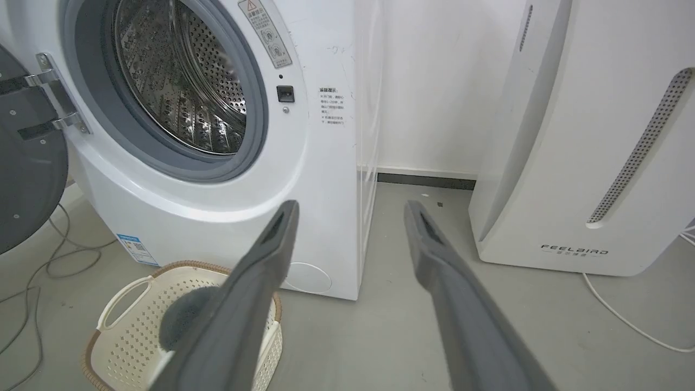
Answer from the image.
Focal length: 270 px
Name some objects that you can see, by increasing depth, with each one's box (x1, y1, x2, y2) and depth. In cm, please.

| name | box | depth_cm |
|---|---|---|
| white Feelbaird appliance | [469, 0, 695, 276] | 46.6 |
| beige laundry basket | [82, 261, 282, 391] | 46.9 |
| dark gray cloth | [159, 286, 219, 351] | 48.1 |
| white washing machine | [0, 0, 384, 300] | 59.1 |

